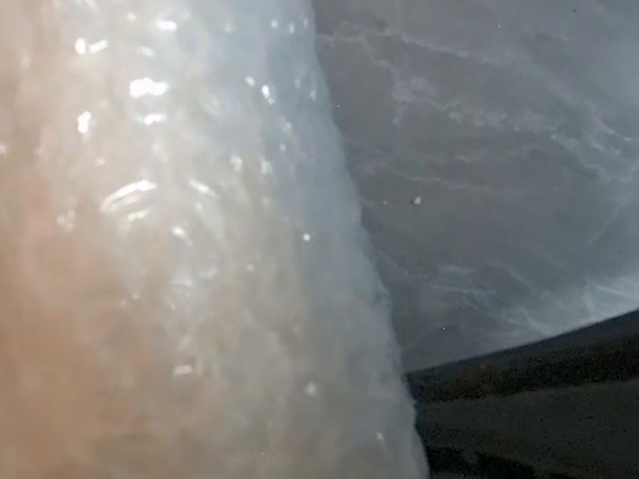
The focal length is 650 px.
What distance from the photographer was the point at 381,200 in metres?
0.15

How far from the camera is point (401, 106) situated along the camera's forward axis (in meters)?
0.15

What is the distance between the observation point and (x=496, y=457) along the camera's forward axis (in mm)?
114

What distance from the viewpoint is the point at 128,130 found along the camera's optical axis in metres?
0.08

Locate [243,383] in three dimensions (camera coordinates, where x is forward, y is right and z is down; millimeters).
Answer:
(87, -11, 18)

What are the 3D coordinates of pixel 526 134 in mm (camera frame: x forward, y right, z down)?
(161, 47, -23)

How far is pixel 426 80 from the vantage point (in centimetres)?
15.3

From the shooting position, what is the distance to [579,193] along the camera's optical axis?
0.17m

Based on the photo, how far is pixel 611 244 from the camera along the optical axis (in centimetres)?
16.8

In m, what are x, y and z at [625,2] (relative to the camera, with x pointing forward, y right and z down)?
(0.170, 0.072, -0.054)

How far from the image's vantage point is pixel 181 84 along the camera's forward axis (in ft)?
0.26

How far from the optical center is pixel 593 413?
3.88 inches
